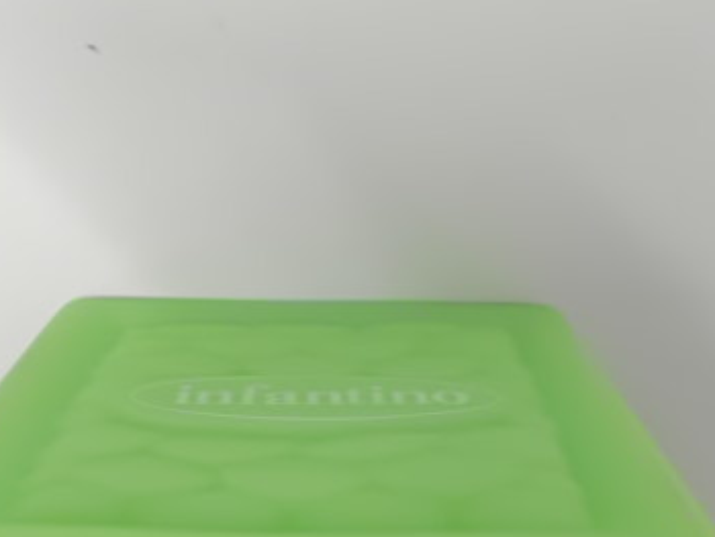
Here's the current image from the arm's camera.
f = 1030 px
How far away does pixel (x=607, y=223) sit from the point where this was shot in millimetres? Roughly is fine.
Answer: Roughly 109mm
Could you tell me how far apart pixel (x=638, y=303) and pixel (x=671, y=117) really are in millimetres? Roughly is fine.
Answer: Roughly 20mm
At what distance from the camera does pixel (x=654, y=429) appear in millimetres? Roughly is fine.
Answer: Roughly 115mm
Camera distance of pixel (x=646, y=47) in millimetres? Roughly is fine.
Answer: Roughly 105mm
Find the depth of pixel (x=172, y=282). Report lengths in millimetres. Roughly is fine.
Answer: Roughly 109mm
Roughly how far is pixel (x=607, y=223) from pixel (x=646, y=47) in the actual scene in millimetres? Roughly is fine.
Answer: Roughly 18mm
Roughly how far is pixel (x=172, y=282) from pixel (x=50, y=174) in the actual scene in millimetres? Roughly is fine.
Answer: Roughly 17mm
Please tell me the depth of pixel (x=638, y=303) as seen from the camera. Report lengths in millimetres. Roughly is fine.
Answer: Roughly 111mm
